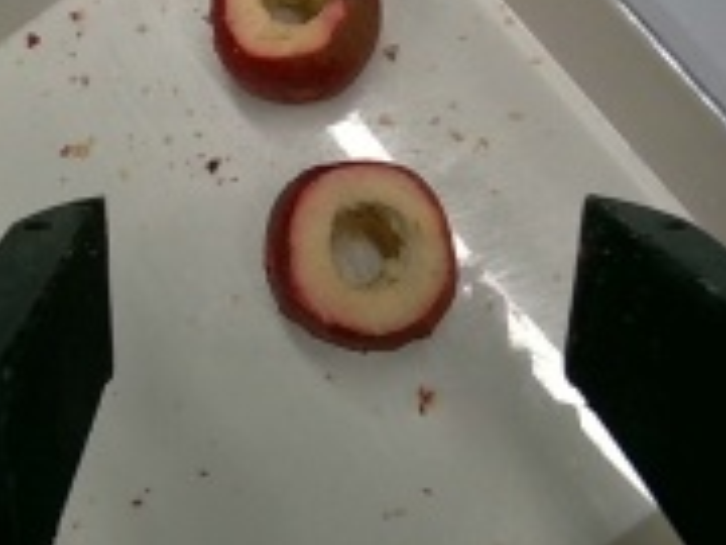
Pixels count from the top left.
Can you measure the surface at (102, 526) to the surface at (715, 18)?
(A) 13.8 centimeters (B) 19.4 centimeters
A
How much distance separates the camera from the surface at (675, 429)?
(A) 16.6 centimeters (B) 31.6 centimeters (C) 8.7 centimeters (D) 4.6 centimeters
C
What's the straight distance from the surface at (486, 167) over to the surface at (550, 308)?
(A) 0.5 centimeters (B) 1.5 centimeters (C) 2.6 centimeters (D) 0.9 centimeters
C
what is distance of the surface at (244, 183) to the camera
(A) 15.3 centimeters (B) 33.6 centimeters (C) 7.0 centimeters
A
